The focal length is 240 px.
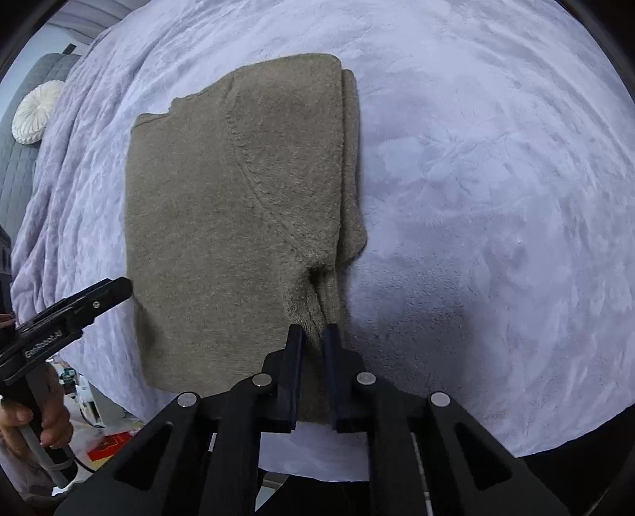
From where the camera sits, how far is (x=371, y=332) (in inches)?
5.67

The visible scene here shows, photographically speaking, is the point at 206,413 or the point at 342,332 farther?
the point at 342,332

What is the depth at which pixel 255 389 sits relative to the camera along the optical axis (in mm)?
72

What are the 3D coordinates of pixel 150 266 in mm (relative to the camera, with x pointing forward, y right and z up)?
(165, -127, 4)

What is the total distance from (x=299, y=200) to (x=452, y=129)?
12.1 cm

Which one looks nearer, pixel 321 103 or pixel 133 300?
pixel 321 103

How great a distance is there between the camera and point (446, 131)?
130 millimetres

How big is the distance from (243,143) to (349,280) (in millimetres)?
110

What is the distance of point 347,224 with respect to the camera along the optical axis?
5.42 inches

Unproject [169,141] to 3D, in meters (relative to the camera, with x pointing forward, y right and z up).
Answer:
(0.170, -0.125, 0.115)

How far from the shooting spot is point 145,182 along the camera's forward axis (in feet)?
0.553

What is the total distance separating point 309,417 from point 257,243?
103 mm

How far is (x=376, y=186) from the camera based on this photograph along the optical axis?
0.478 feet

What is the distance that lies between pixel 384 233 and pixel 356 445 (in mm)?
149

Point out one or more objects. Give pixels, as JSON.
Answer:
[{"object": "white round cushion", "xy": [34, 111]}]

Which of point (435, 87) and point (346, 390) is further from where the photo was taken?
point (435, 87)

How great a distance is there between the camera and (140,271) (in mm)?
169

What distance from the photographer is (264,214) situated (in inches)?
5.20
